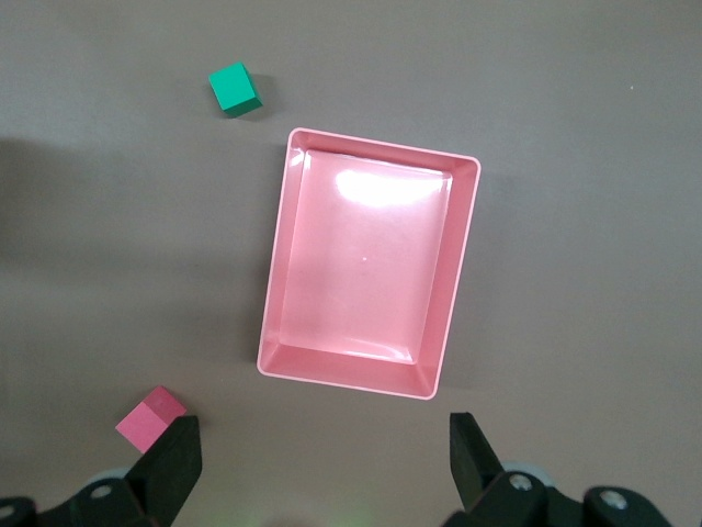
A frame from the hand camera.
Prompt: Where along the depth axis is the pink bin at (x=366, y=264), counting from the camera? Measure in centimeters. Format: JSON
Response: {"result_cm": 64.2}

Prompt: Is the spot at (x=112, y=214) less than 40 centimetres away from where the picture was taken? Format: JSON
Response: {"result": false}

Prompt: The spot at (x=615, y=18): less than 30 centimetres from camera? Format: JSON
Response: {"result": false}

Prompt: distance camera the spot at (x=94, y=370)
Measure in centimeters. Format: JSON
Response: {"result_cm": 66.6}

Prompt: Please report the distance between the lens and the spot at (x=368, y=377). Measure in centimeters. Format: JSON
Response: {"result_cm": 60.5}

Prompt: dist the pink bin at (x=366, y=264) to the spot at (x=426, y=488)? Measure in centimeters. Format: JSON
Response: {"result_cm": 38.6}

